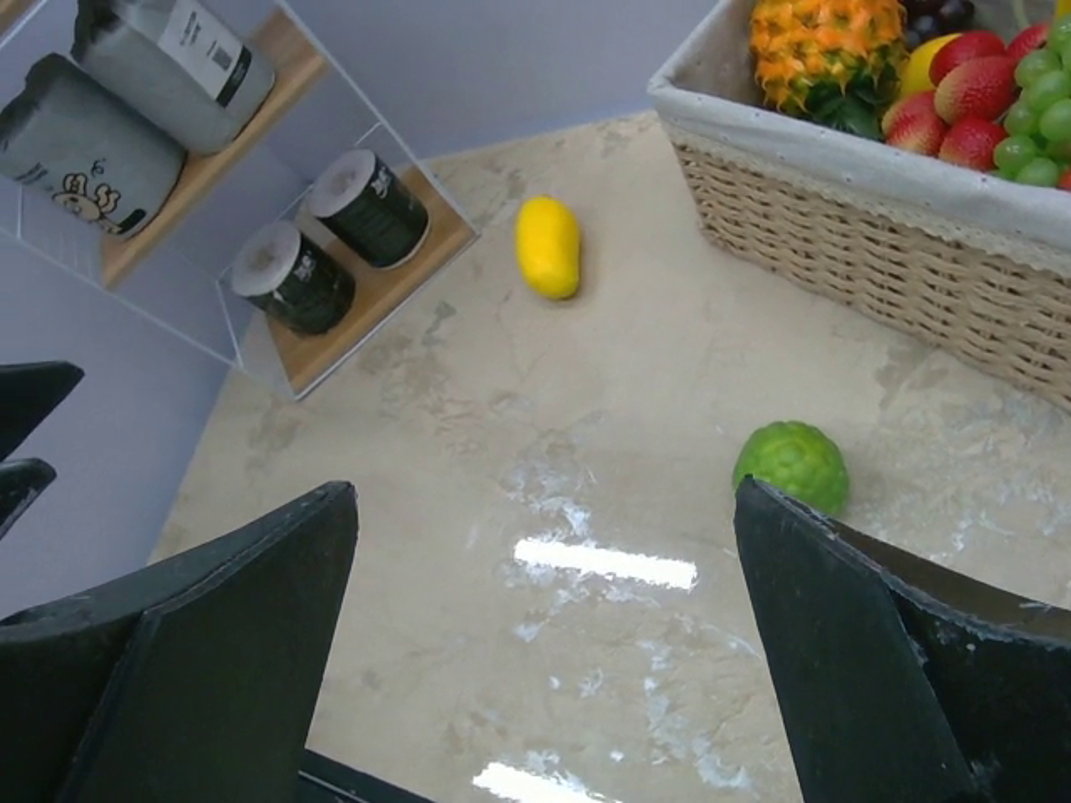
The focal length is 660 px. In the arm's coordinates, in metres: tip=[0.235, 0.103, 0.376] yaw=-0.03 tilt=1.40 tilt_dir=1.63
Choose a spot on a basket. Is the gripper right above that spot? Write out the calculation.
Basket: at (964, 268)
Going straight down, the gripper lands at: (802, 675)
Error right in the image ~ 0.147 m
Error up in the image ~ 0.203 m
Image right, in the arm's axes = (cos(yaw), sin(yaw)) = (cos(-0.03), sin(-0.03)) = (1.000, -0.030)
Image up, in the arm's axes = (-sin(yaw), cos(yaw)) = (0.030, 1.000)
Move = error right * image right + error up * image up = 0.147 * (1.000, -0.030) + 0.203 * (0.030, 1.000) = (0.153, 0.199) m
Goal = tip + move = (0.235, 0.103) + (0.153, 0.199) = (0.388, 0.302) m
Distance to move = sqrt(0.153**2 + 0.199**2) = 0.251 m
Lined up (within 0.02 m)? 0.251 >= 0.02, so no
